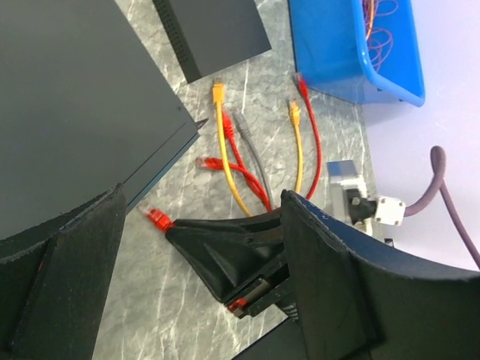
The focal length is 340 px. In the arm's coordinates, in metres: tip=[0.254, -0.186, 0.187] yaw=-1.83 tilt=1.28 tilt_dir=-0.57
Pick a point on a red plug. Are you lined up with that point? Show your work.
Red plug: at (160, 220)
Spot straight below the gripper: (77, 212)
Offset right in the picture ≈ 0.098 m
Offset up in the picture ≈ 0.003 m
Picture right, in the arm's axes = (cos(yaw), sin(yaw)) = (cos(-1.83), sin(-1.83)) = (-0.256, -0.967)
Picture up, in the arm's axes = (-sin(yaw), cos(yaw)) = (0.967, -0.256)
Move = offset right · picture right + offset up · picture up = 0.098 · (-0.256, -0.967) + 0.003 · (0.967, -0.256) = (-0.022, -0.096) m
New position = tip + move = (0.254, -0.186) + (-0.022, -0.096) = (0.232, -0.282) m
Length of the move = √((-0.022)² + (-0.096)²) = 0.098 m
Lined up (within 0.02 m)? 0.098 ≥ 0.02, so no
